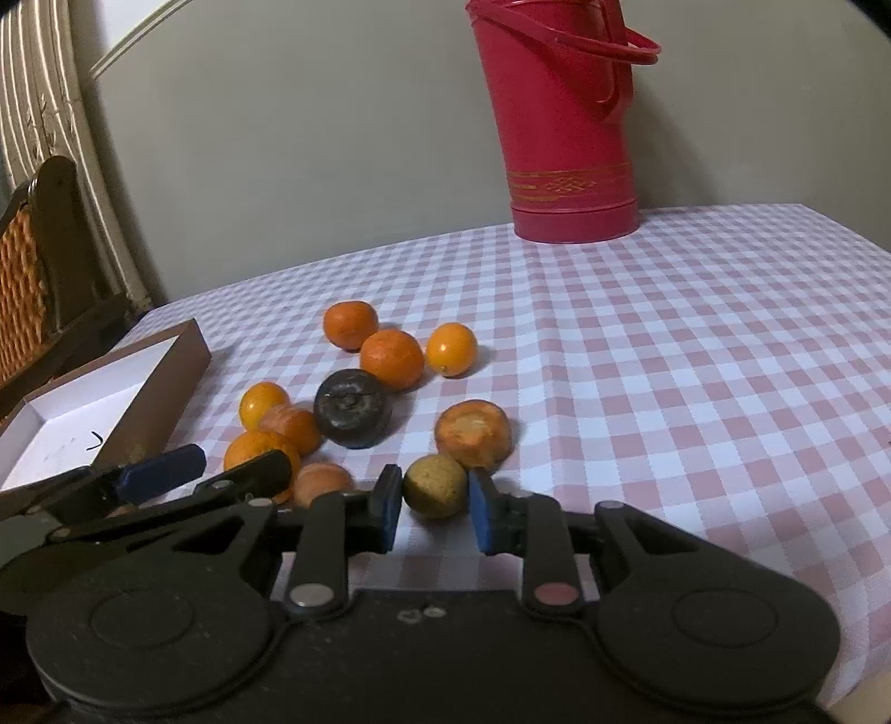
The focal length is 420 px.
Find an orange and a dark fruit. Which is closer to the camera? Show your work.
Orange: at (391, 355), depth ≈ 23.7 cm
Dark fruit: at (354, 405), depth ≈ 21.0 cm
Comparison: 21.0 < 23.7
Closer to the camera: dark fruit
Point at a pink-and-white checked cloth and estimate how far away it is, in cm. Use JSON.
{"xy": [697, 368], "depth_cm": 20.0}
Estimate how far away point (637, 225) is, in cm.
40.8
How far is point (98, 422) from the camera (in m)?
0.317
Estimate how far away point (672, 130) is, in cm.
41.7
